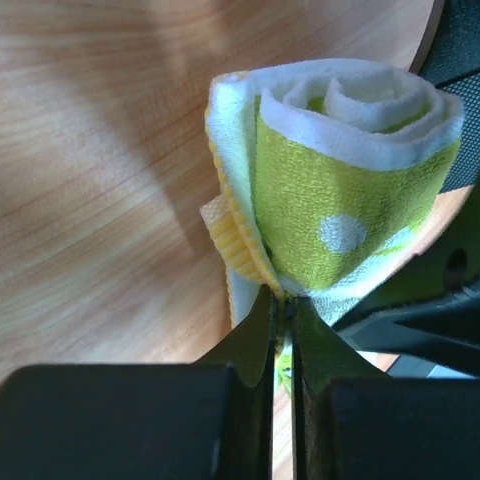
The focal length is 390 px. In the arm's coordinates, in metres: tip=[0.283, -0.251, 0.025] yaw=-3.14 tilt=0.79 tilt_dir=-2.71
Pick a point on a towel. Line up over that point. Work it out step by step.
Towel: at (346, 190)
Where the gripper would land: (252, 272)
Gap right in the picture ≈ -0.006 m (measured in the arm's xy plane; from this camera angle, the point appears right of the landing spot)
Gap up in the picture ≈ 0.056 m
Picture right, in the arm's axes = (cos(yaw), sin(yaw)) = (cos(-3.14), sin(-3.14)) = (-1.000, -0.002)
Picture up, in the arm's axes = (-sin(yaw), cos(yaw)) = (0.002, -1.000)
Move = gap right * picture right + gap up * picture up = -0.006 * (-1.000, -0.002) + 0.056 * (0.002, -1.000) = (0.006, -0.056) m
New position = tip + move = (0.283, -0.251) + (0.006, -0.056) = (0.289, -0.307) m
Length of the move = sqrt(0.006^2 + (-0.056)^2) = 0.056 m
Already lined up (within 0.02 m)? 0.056 >= 0.02, so no
